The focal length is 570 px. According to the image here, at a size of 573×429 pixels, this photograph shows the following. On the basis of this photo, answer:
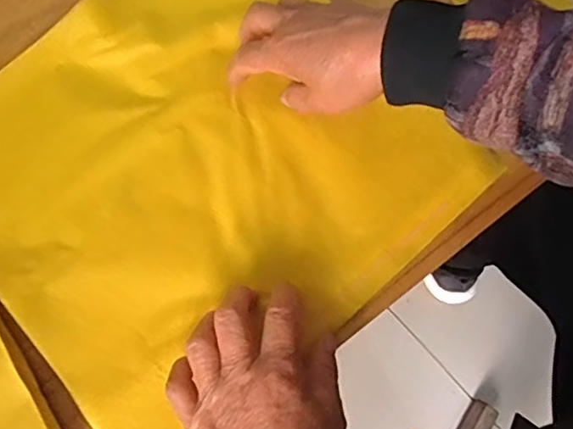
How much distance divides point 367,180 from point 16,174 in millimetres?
249

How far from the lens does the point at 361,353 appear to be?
0.830 m

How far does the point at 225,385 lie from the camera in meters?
0.335

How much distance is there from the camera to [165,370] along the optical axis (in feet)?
1.243

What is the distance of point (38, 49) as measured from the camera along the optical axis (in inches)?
16.76

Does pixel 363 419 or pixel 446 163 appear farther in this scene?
pixel 363 419

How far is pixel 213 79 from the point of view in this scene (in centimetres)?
43.0

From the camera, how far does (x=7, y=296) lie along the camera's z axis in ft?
1.262

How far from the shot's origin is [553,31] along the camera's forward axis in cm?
27.8

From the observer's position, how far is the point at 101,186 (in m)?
0.408

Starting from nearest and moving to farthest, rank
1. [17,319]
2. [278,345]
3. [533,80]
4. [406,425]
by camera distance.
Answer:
[533,80]
[278,345]
[17,319]
[406,425]

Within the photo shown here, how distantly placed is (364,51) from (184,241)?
17.9 cm

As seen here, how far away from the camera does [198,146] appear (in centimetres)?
41.7

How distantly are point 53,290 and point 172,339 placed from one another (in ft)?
0.282

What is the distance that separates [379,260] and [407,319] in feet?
1.524

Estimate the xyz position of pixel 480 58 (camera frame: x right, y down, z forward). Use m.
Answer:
(0.102, -0.083, 0.290)

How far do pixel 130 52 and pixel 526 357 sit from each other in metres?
0.662

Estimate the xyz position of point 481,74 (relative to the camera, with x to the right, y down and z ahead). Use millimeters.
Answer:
(103, -74, 290)

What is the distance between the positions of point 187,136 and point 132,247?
3.51 inches

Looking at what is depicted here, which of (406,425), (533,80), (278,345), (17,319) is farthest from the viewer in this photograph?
(406,425)

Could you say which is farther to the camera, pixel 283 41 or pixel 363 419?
pixel 363 419

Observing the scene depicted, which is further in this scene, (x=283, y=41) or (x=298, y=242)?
(x=298, y=242)

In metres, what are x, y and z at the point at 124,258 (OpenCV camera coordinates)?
(-0.110, 0.029, 0.397)
